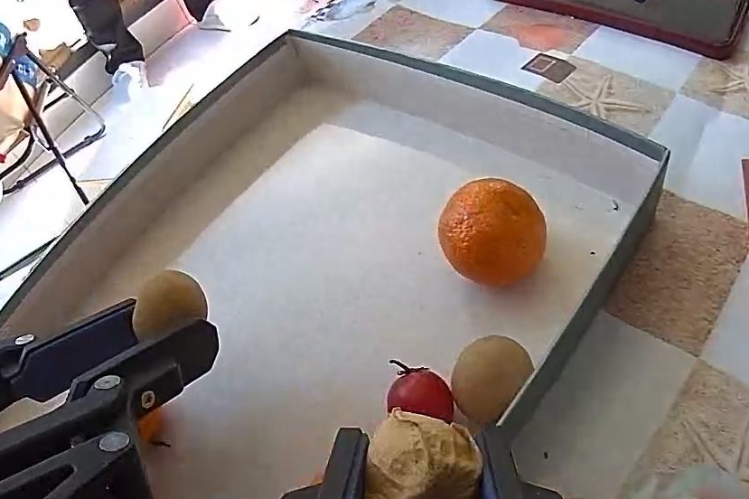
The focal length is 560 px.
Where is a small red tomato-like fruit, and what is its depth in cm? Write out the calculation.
Position in the image: (418, 390)
Edge pixels: (391, 386), (452, 396)
Size in pixels = √((452 − 391)² + (396 − 386)²) = 62 px
True size ≈ 1.9 cm
Depth = focal length × true size ÷ size in pixels = 560 × 1.9 ÷ 62 = 17.2 cm
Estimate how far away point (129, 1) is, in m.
1.387
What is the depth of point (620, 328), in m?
0.185
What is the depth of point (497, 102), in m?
0.219
